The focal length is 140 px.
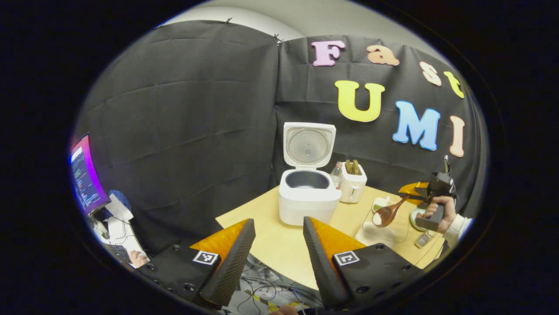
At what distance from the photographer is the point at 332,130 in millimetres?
665

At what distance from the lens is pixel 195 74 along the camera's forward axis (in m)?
0.603

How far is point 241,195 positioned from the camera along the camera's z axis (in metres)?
1.230

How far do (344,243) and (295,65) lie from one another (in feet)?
4.795

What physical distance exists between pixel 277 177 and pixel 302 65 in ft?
4.485

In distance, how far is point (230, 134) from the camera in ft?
3.252

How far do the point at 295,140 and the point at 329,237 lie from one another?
0.677 meters

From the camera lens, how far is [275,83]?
1186 millimetres

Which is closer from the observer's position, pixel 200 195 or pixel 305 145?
pixel 305 145

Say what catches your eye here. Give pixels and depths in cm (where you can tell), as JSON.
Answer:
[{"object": "wooden spoon", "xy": [386, 214]}, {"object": "open rice cooker", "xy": [308, 197], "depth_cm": 49.0}]

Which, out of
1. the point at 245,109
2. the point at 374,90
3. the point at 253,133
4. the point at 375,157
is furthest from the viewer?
the point at 253,133

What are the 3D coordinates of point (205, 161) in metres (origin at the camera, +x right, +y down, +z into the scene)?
(-0.514, 0.010, 0.879)

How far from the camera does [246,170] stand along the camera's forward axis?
1.213 metres

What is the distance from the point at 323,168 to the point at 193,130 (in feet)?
3.523

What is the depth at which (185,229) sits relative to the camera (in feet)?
2.590

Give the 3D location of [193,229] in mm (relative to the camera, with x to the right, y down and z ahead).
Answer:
(-711, 657, 855)

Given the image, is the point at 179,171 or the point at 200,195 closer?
the point at 179,171

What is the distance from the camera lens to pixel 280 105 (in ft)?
4.166
